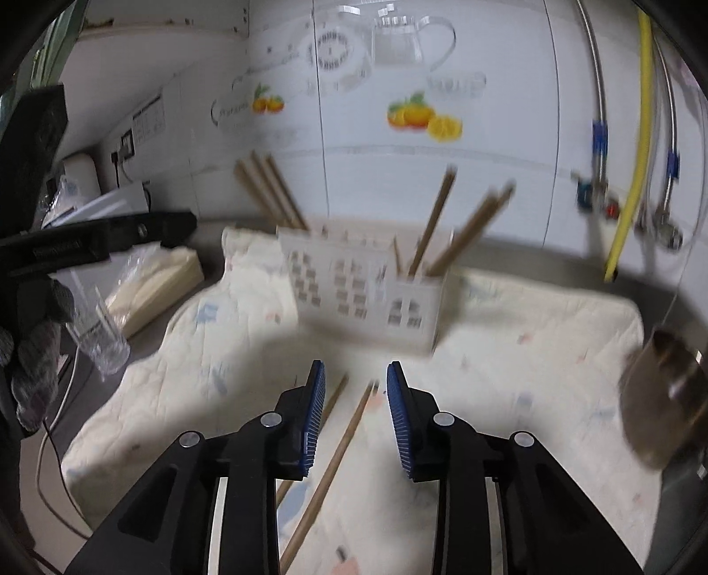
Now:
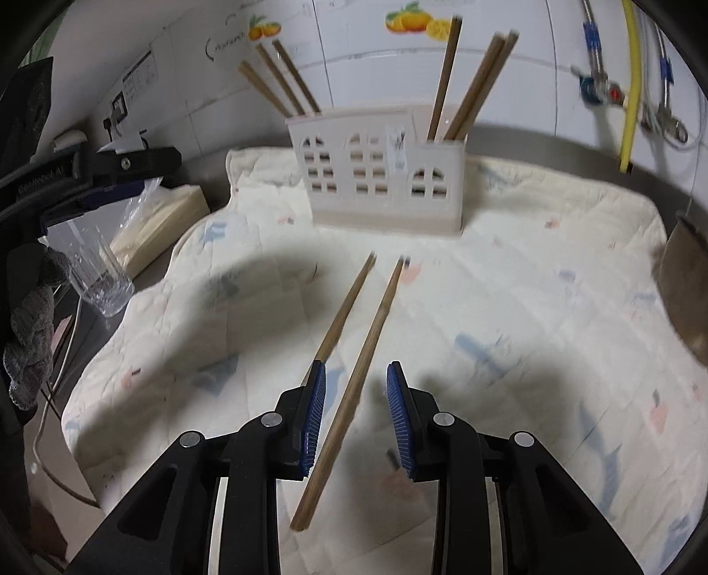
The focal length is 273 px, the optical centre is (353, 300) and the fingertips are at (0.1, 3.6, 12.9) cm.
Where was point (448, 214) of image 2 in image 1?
[420, 340]
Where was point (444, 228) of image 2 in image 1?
[415, 351]
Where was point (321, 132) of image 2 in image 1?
[309, 251]
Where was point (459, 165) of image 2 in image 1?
[436, 300]
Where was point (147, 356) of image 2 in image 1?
[145, 435]
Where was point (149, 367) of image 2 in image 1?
[147, 446]
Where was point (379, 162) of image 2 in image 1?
[360, 290]
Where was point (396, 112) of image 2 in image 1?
[379, 251]
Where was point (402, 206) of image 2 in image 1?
[378, 329]
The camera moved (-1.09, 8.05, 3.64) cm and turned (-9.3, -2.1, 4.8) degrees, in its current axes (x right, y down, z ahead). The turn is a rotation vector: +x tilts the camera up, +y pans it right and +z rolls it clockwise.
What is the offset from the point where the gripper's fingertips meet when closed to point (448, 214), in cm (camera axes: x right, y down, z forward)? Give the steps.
Match in image 1: (420, 340)
Lens distortion: too large to triangulate
Estimated depth ≈ 26.9 cm
Right of the camera ≈ 10.2 cm
Down from the camera ≈ -9.3 cm
From the fingertips = (right, down, depth) - fingertips = (10.2, -9.3, 26.9) - (0.1, 3.6, 12.9) = (10.1, -12.9, 14.0) cm
Would closing now pinch that exact spot? no
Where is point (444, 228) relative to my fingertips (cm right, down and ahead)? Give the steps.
Match in image 1: (415, 351)
Lens distortion: too large to triangulate
Estimated depth ≈ 28.1 cm
Right of the camera ≈ 10.0 cm
Down from the camera ≈ -8.0 cm
From the fingertips = (right, down, depth) - fingertips = (10.0, -8.0, 28.1) - (0.1, 3.6, 12.9) = (9.9, -11.6, 15.2) cm
Would closing now pinch that exact spot? no
